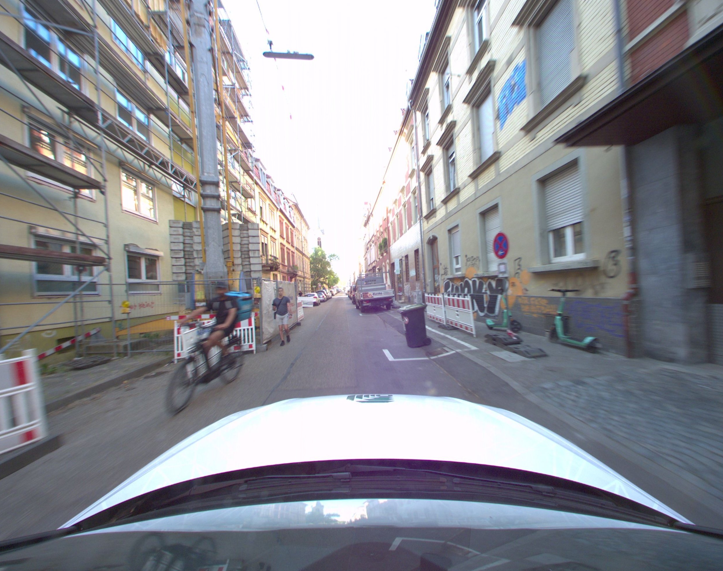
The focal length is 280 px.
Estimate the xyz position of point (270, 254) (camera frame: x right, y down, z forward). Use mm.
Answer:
(-8045, -2664, 25141)

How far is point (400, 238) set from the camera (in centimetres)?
2289

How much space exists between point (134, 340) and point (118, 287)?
7.60 feet

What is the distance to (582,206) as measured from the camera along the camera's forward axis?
5541 mm

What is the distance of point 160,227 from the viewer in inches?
447

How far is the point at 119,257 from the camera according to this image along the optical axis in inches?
363

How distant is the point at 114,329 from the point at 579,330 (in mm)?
11077

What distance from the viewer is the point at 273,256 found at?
30040mm

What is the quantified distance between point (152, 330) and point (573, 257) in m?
11.5

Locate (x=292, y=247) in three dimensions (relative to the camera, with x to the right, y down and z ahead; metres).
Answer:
(-10.09, -5.53, 41.73)

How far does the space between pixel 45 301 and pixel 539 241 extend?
12.0 meters

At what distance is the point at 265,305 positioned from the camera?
802 cm

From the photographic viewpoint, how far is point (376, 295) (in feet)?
56.4

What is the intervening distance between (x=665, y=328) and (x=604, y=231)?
187cm

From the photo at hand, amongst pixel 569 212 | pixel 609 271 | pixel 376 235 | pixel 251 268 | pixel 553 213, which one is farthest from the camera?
pixel 376 235

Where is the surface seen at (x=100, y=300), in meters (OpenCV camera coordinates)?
(-7.66, 0.44, 8.41)

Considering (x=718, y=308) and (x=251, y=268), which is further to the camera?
(x=251, y=268)

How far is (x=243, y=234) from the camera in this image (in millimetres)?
11827

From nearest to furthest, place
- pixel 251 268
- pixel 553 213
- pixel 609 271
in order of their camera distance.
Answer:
1. pixel 609 271
2. pixel 553 213
3. pixel 251 268

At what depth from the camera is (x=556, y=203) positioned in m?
6.49

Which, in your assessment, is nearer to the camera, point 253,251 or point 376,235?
point 253,251

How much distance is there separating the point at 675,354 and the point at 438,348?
12.4 ft

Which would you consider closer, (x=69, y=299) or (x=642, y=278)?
(x=642, y=278)
